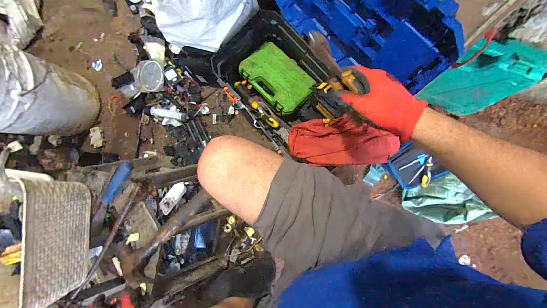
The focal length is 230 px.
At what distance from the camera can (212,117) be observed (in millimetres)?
899

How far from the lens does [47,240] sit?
465 mm

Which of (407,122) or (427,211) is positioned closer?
(407,122)

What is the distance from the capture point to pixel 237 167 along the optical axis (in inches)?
14.58

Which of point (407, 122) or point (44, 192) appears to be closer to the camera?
point (407, 122)

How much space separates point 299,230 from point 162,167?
2.376 feet

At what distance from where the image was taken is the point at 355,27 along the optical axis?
557 mm

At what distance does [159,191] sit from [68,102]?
1.518ft

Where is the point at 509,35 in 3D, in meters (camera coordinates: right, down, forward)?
(0.533, -0.268, 0.531)

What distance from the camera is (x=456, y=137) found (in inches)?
11.94

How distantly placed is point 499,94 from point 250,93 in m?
0.701

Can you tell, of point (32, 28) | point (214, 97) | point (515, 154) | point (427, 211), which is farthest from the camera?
point (32, 28)

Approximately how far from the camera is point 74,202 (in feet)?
1.738

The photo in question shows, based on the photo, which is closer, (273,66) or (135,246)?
(135,246)

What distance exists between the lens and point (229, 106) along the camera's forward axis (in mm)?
882

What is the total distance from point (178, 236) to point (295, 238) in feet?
2.116

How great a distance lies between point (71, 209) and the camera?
522mm

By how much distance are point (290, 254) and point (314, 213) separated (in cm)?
8.4

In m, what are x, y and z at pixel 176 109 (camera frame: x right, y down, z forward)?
(-0.388, -0.177, 0.937)

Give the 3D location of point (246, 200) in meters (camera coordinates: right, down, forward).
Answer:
(-0.044, 0.074, 0.377)

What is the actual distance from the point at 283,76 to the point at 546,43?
62.2 centimetres

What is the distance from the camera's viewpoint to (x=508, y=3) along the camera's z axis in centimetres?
36.1

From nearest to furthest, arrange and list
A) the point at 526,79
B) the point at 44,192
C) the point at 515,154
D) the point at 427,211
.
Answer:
the point at 515,154 → the point at 44,192 → the point at 526,79 → the point at 427,211
